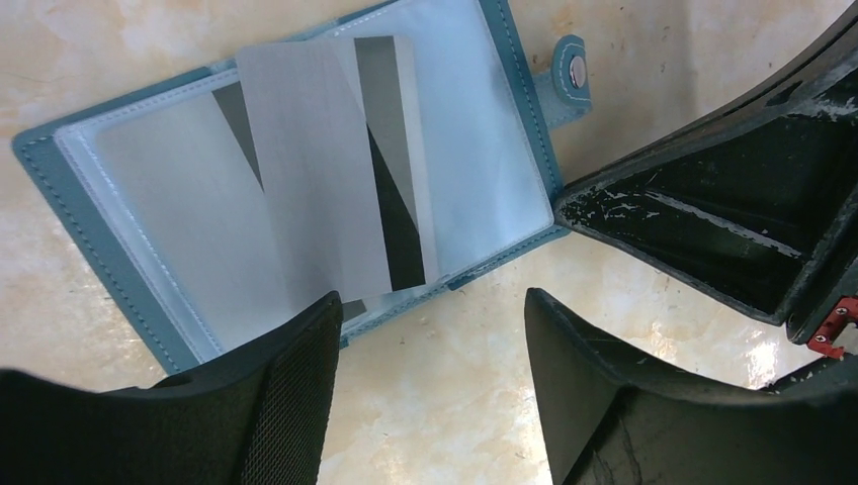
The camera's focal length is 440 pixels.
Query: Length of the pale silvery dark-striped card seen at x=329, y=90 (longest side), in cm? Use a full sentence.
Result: The estimate for the length of the pale silvery dark-striped card seen at x=329, y=90 is 8.6 cm.
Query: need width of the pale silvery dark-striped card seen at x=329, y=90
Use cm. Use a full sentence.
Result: Width-wise, the pale silvery dark-striped card seen at x=329, y=90 comes in at 5.5 cm.
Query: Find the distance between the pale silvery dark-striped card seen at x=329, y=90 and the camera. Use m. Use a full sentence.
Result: The range from the camera to the pale silvery dark-striped card seen at x=329, y=90 is 0.140 m.
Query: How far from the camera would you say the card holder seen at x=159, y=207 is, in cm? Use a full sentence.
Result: From the viewpoint of this photo, the card holder seen at x=159, y=207 is 13.9 cm away.
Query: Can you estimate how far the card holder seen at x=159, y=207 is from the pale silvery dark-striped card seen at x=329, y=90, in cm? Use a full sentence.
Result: The vector from the pale silvery dark-striped card seen at x=329, y=90 to the card holder seen at x=159, y=207 has a length of 6.6 cm.
